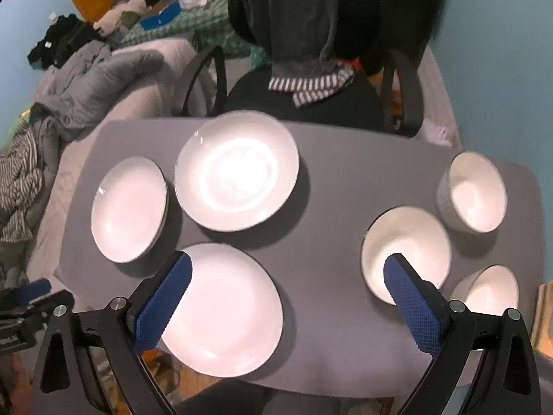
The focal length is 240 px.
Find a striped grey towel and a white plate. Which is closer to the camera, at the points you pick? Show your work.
Striped grey towel: at (308, 90), depth ≈ 65.5 cm
White plate: at (237, 168), depth ≈ 32.8 cm
Compare the depths: 32.8 < 65.5
Closer: white plate
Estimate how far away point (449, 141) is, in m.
0.687
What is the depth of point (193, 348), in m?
0.238
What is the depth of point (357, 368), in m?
0.237
